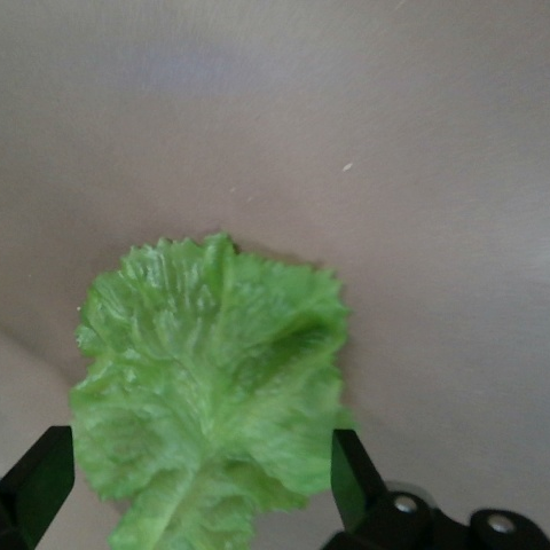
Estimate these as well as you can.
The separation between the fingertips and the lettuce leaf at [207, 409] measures 11 millimetres.
